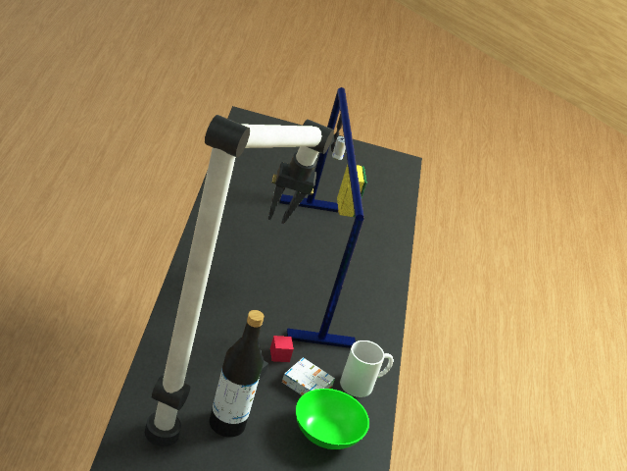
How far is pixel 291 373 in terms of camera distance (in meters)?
2.481

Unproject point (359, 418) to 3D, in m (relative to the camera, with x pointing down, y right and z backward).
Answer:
(0.385, 0.096, -2.414)

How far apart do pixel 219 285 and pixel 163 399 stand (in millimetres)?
541

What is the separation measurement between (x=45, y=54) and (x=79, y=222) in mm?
1203

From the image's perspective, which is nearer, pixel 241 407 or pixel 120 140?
pixel 241 407

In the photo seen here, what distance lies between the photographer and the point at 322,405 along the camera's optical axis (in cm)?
243.6

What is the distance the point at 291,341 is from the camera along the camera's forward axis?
8.338 ft

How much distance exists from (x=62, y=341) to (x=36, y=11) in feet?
7.316

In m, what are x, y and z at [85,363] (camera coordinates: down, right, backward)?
(0.409, -0.729, -3.670)

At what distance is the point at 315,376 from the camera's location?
2491mm

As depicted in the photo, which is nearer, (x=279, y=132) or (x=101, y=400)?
(x=279, y=132)

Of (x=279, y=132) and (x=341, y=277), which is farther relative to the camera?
(x=341, y=277)

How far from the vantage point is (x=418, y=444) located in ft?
12.237

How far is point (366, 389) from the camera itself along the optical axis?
2.501 meters

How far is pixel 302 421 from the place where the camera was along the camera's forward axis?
238.9 centimetres

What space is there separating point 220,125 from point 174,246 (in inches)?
95.62

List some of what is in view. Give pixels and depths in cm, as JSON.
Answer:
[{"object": "sponge", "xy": [347, 191], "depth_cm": 259.0}, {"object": "bowl", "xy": [331, 418], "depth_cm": 243.3}]

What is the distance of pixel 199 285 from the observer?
2.038m
